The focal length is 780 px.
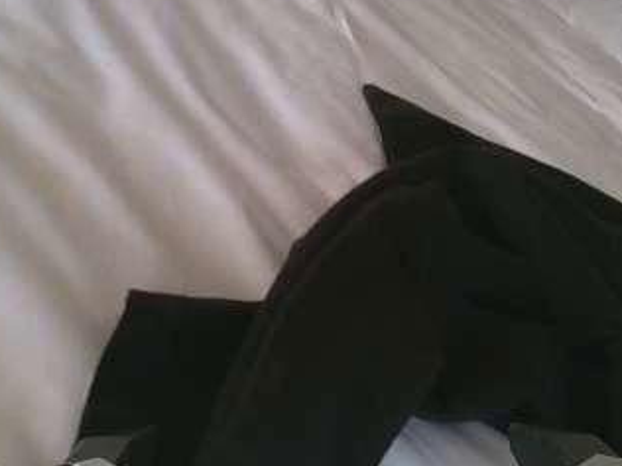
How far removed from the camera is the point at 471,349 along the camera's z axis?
1.025ft

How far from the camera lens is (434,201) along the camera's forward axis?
13.16 inches

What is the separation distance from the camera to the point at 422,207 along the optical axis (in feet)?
1.068

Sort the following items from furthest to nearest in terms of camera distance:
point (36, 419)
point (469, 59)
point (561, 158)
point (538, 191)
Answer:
point (469, 59), point (561, 158), point (538, 191), point (36, 419)

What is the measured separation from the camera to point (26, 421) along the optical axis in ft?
0.706

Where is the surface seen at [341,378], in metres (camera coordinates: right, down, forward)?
(0.009, 0.046, 0.245)

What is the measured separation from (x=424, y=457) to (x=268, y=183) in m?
0.175

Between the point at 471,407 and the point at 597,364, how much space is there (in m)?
0.078

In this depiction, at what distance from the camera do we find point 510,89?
2.605 feet

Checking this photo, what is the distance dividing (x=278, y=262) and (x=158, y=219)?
5.6 cm

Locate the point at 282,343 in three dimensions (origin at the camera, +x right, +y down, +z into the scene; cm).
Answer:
(-0.9, 3.4, 24.1)

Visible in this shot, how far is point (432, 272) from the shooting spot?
0.314 m

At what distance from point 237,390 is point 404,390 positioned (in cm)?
6.1

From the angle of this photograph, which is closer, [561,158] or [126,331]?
[126,331]

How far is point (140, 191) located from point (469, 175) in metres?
0.184

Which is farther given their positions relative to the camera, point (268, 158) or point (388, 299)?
point (268, 158)

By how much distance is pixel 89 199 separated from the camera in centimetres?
31.1

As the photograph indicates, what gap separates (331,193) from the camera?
1.412ft

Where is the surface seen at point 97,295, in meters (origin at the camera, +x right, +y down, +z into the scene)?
(-0.075, 0.022, 0.269)

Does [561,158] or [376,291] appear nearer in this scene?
[376,291]

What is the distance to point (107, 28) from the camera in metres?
0.470

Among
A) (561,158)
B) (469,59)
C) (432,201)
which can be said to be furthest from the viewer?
(469,59)

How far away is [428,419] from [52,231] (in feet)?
0.519
